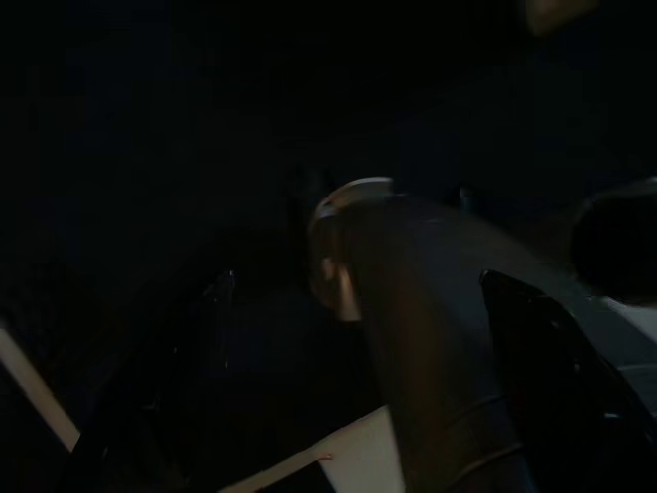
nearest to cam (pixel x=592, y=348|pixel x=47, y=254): Pixel x=592, y=348
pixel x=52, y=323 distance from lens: 0.582 metres
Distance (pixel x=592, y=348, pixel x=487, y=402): 0.032 metres
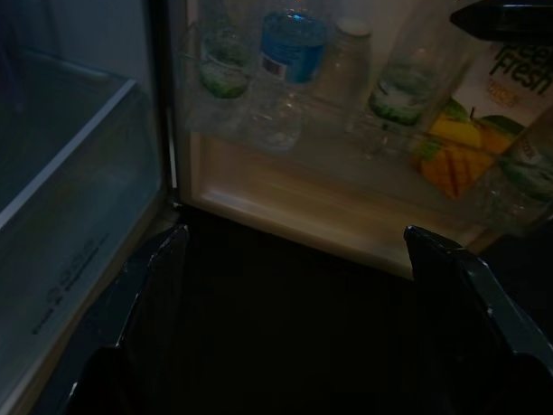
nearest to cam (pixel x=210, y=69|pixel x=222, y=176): Pixel x=210, y=69
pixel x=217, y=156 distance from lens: 0.575 metres
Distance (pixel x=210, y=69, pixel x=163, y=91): 0.166 metres
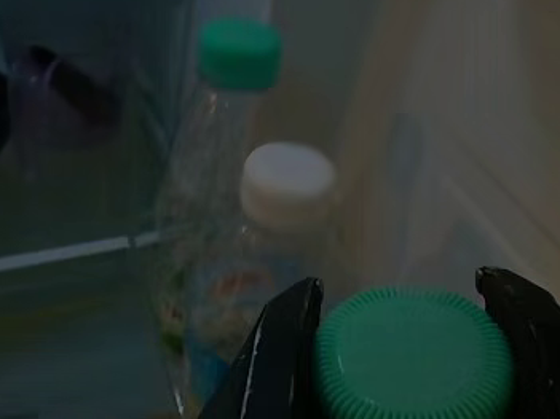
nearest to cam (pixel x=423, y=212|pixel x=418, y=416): Pixel x=418, y=416
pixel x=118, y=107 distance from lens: 0.559 metres
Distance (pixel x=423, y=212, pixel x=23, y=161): 0.347 metres
